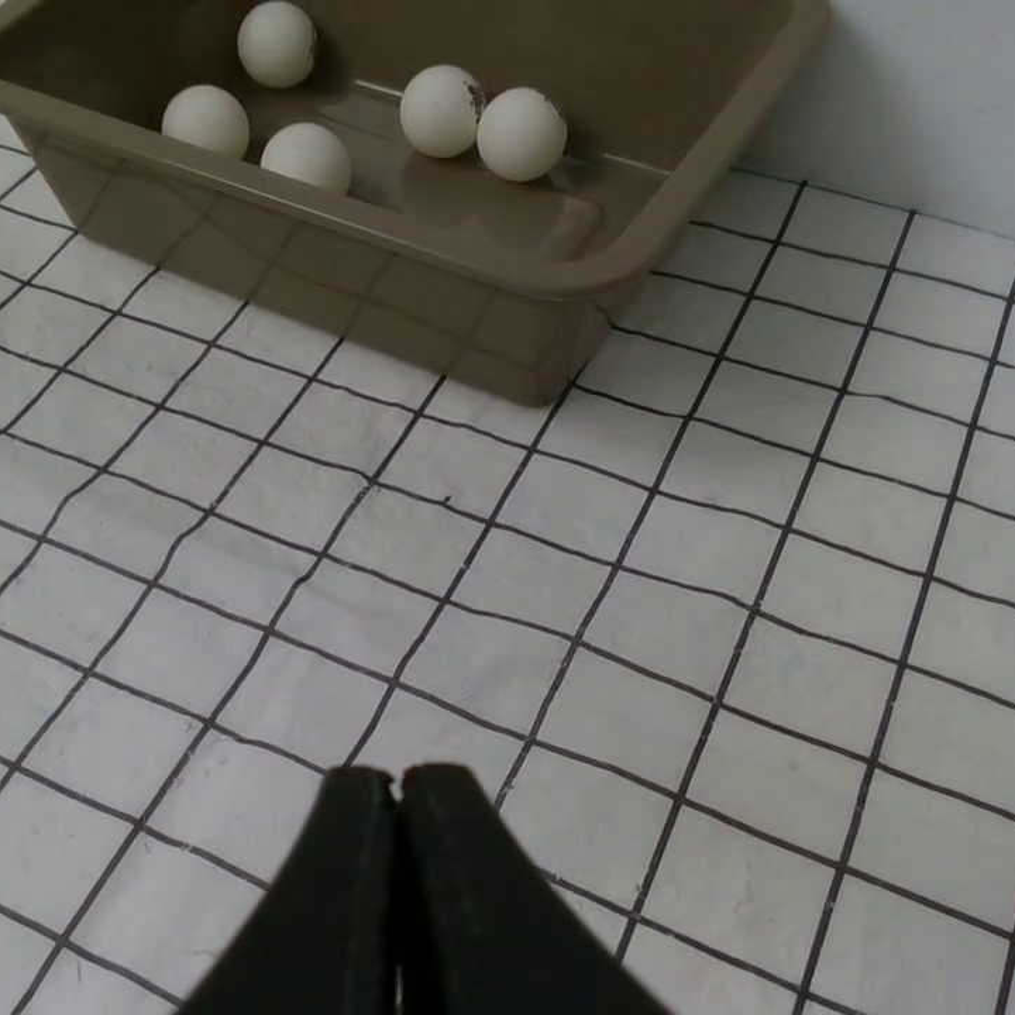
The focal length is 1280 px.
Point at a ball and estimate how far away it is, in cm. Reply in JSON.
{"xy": [523, 131], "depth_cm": 58.1}
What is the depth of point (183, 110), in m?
0.586
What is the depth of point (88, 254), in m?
0.589
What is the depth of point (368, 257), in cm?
47.6
